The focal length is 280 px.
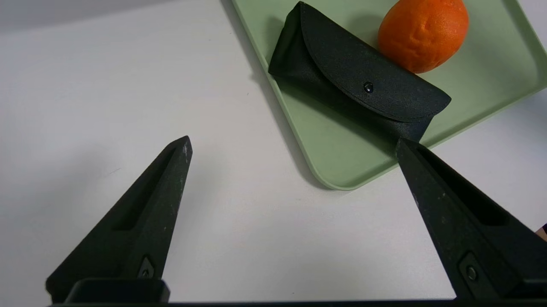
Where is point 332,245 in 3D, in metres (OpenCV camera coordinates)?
(0.052, 0.080, 0.243)

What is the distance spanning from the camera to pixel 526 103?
348 mm

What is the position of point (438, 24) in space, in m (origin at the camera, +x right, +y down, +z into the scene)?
(0.142, -0.113, 0.234)

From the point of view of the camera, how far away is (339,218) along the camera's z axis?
250 millimetres

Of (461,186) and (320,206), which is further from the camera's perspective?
(320,206)

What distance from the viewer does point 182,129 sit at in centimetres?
23.0

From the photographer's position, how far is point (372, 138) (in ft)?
0.897

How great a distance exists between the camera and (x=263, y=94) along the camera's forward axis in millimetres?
256

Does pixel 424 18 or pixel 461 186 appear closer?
pixel 461 186

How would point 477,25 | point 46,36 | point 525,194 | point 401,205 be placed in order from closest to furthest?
point 46,36 → point 401,205 → point 525,194 → point 477,25

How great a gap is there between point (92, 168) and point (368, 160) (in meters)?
0.236

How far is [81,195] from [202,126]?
0.103 metres

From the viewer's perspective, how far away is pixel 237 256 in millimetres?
220

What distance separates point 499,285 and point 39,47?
304 mm

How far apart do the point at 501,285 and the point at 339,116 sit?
0.213m

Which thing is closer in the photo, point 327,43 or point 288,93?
point 327,43

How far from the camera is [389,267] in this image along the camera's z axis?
253 mm

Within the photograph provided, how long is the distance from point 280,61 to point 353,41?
6.6cm

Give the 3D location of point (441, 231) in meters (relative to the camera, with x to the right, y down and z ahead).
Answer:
(0.056, 0.025, 0.091)

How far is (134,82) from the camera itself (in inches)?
8.95

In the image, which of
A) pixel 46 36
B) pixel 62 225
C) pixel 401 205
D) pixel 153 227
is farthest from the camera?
pixel 401 205

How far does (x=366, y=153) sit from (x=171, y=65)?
0.197m

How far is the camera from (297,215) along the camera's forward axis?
24.0 cm
